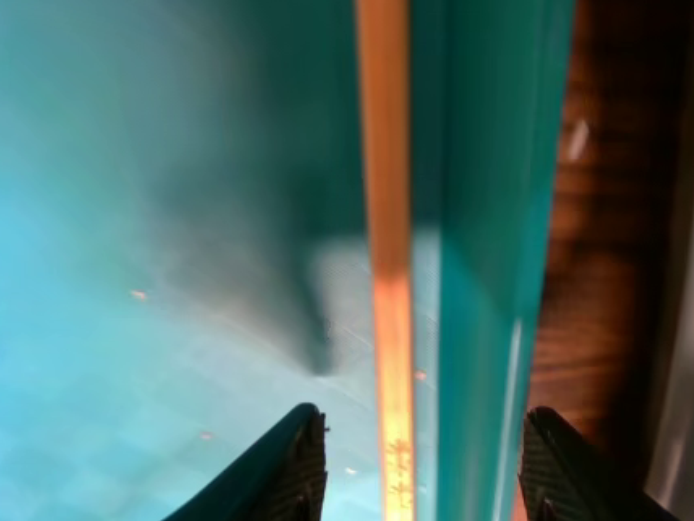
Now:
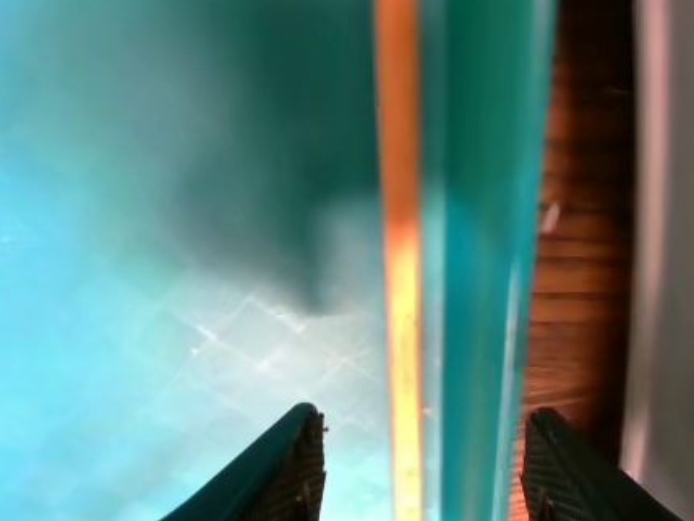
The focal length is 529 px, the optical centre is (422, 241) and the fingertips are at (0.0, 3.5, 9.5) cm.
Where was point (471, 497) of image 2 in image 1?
[470, 500]
